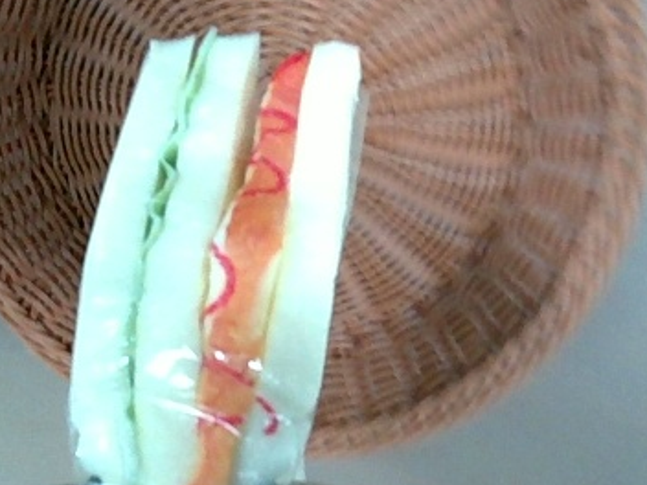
1. What's the depth to the sandwich @ (x=217, y=300)? I need it in cm.
12.4
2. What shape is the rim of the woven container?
Round
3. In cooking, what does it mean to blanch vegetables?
Boil briefly, then cool in ice water
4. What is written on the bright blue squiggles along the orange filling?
The squiggles on the orange filling are red, not blue, and they don't spell anything readable.
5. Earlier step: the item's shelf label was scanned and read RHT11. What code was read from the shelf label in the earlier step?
RHT11
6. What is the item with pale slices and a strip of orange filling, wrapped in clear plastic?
A packaged sandwich
